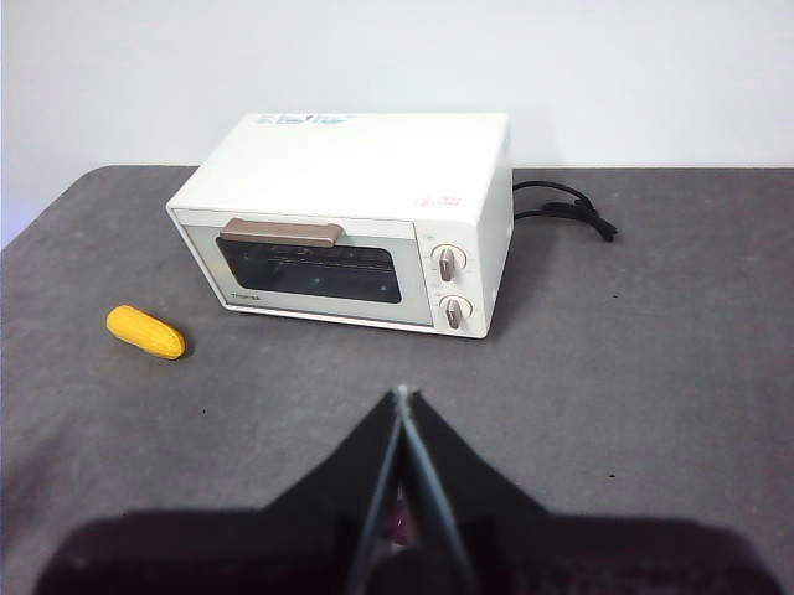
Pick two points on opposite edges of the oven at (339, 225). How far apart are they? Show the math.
True span: about 26.3 cm
Edge pixels: (339, 114), (339, 321)
Apparent span = 321 - 114 = 207 px
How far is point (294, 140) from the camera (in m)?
0.693
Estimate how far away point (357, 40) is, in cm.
83.8
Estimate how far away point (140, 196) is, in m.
1.045
